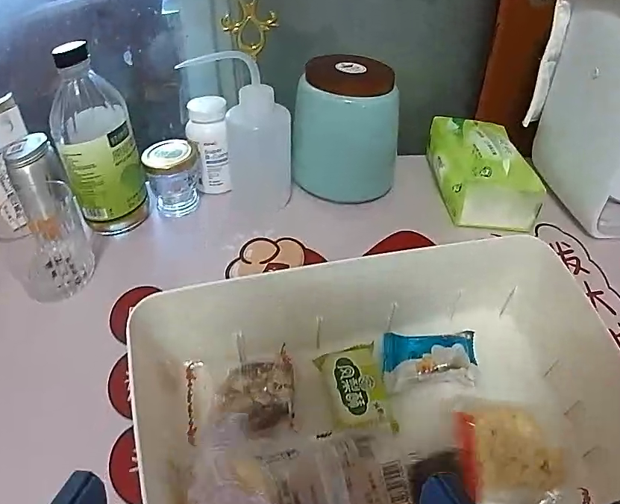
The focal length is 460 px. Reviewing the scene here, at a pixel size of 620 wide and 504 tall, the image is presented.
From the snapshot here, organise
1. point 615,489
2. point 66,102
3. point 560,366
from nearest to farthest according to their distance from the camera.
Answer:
point 615,489
point 560,366
point 66,102

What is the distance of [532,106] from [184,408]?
508 mm

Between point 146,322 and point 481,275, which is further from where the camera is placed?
point 481,275

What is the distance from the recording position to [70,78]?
341 mm

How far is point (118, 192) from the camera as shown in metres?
0.410

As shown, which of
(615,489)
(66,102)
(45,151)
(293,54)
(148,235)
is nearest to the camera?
(615,489)

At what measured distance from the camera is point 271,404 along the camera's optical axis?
0.934 feet

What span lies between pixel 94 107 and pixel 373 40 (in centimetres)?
31.6

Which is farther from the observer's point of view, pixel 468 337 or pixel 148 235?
pixel 148 235

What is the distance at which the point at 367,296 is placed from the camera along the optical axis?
329 mm

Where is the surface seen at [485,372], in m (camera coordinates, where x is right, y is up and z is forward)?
(0.145, -0.091, 0.346)

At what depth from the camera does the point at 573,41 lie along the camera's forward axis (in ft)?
1.384

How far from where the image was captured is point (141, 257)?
42.3 centimetres

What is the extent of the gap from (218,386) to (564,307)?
0.269 metres

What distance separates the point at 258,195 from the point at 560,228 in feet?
1.161

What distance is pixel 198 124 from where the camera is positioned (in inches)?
17.40

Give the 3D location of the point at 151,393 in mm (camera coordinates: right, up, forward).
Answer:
(-94, -82, 251)

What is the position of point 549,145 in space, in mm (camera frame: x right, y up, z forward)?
(299, 147, 513)

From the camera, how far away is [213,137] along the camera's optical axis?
442mm

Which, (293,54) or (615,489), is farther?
(293,54)

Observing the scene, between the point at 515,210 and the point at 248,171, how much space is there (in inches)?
11.08

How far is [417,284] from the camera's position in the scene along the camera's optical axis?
336 millimetres

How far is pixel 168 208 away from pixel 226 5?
0.228 metres
